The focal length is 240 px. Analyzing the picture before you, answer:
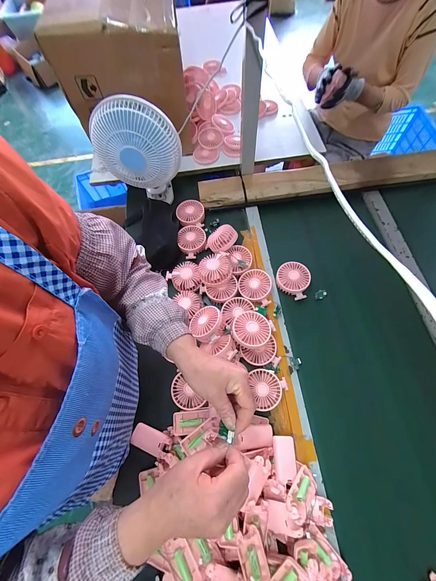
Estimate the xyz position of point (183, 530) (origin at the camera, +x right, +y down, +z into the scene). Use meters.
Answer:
(-0.034, 0.236, 0.240)

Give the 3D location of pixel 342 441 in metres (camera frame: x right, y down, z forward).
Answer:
(0.341, 0.414, 0.671)

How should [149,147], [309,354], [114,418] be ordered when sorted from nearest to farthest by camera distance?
[114,418] → [149,147] → [309,354]

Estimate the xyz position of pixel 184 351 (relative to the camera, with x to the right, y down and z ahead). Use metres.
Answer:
(-0.045, 0.081, 0.327)

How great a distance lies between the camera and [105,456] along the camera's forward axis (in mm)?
333

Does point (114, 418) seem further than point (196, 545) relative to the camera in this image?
No

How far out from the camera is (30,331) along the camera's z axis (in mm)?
192

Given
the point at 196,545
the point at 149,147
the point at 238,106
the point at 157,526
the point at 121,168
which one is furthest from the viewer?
the point at 238,106

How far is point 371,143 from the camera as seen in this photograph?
119.0cm

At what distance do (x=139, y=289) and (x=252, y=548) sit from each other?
48.9 cm

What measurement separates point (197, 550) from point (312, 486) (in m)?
0.242

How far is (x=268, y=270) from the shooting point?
2.377ft

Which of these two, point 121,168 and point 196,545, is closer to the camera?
point 196,545

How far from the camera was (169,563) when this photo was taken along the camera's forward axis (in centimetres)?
44.4

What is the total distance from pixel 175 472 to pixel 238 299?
1.431ft

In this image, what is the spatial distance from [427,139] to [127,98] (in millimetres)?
2233

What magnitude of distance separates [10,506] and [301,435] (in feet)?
1.707

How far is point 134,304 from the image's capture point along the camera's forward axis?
36.4cm

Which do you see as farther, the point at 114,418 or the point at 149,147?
the point at 149,147

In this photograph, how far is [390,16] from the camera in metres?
0.848

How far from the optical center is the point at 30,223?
0.668 ft

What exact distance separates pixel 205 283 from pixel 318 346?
1.266ft

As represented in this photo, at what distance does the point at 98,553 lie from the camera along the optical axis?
23.2cm
